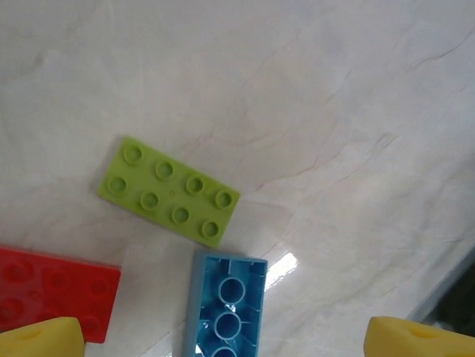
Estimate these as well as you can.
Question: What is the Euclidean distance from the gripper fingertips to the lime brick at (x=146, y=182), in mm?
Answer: roughly 89 mm

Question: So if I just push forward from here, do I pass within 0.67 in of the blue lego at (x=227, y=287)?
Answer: No.

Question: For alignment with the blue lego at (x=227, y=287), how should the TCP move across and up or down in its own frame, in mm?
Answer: Go 2 mm to the right and 33 mm down.

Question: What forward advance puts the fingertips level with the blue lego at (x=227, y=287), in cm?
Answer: Looks like 6.0 cm.

